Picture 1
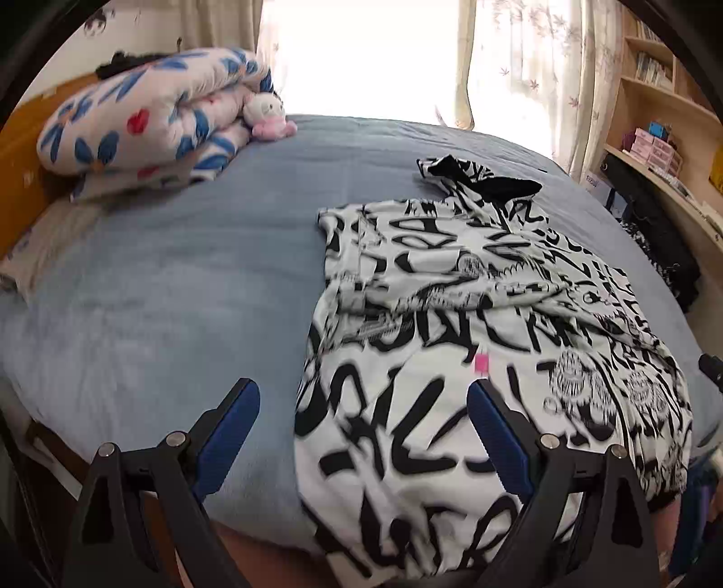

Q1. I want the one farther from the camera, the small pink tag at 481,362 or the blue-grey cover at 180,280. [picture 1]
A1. The blue-grey cover

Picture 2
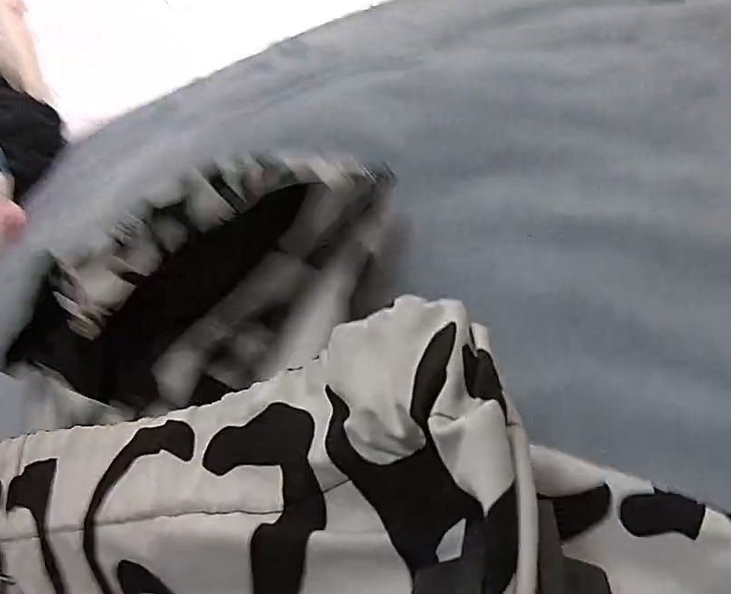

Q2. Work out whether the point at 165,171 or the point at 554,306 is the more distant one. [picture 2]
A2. The point at 165,171

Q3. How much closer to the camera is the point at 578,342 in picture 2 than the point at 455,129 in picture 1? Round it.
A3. 35 inches

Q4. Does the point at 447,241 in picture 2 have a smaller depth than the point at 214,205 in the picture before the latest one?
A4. Yes

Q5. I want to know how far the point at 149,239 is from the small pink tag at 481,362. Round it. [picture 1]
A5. Approx. 23 inches

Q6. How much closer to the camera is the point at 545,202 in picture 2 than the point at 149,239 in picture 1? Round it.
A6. 5 inches

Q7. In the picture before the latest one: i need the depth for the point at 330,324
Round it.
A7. Approx. 11 inches

